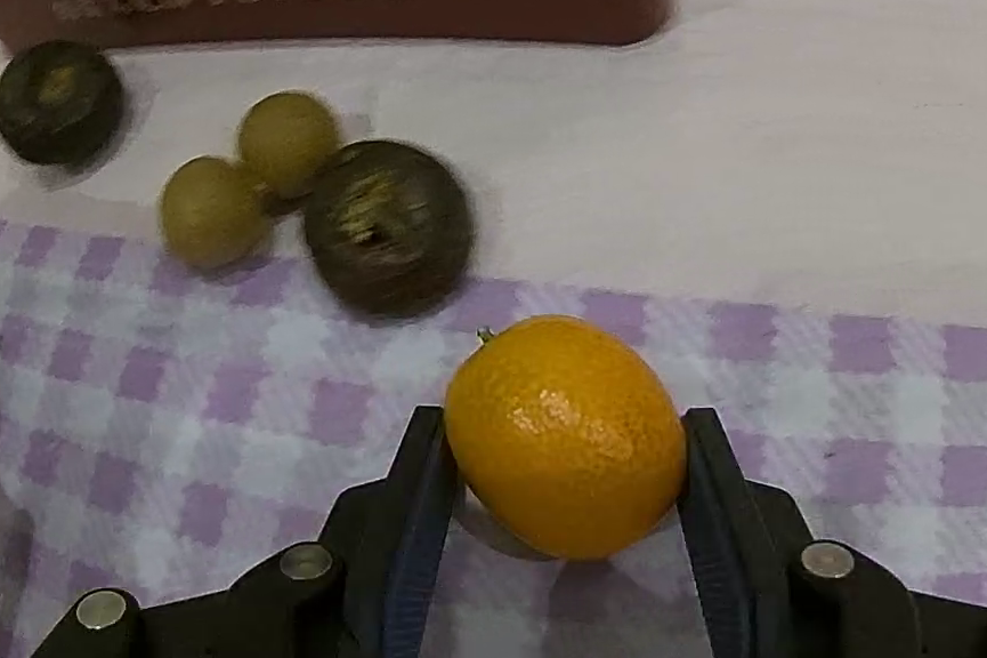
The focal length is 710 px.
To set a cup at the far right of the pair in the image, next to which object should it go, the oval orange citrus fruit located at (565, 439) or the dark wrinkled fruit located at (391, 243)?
The oval orange citrus fruit
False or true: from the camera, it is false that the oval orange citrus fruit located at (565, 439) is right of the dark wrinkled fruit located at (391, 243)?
False
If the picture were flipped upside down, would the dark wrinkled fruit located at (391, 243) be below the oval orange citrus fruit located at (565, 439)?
Yes
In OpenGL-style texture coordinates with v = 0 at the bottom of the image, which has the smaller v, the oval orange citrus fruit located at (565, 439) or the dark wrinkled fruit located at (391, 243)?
The oval orange citrus fruit
